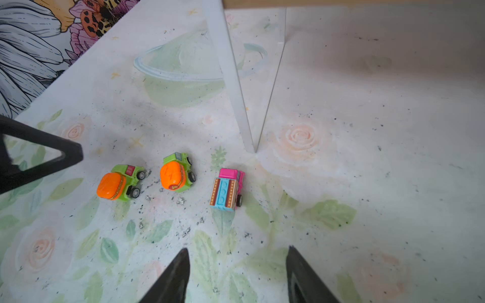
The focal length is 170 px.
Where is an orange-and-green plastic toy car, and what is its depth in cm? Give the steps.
Location: (118, 182)
Opposite edges: (119, 199), (123, 165)
Apparent span = sqrt((123 - 119)**2 + (199 - 165)**2) = 34 px
Real span ~ 4.0 cm
Depth = focal length * real span / apparent span = 170 * 4.0 / 34 = 20.0 cm
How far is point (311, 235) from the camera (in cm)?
17.4
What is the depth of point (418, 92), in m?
0.21
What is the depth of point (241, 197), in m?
0.20
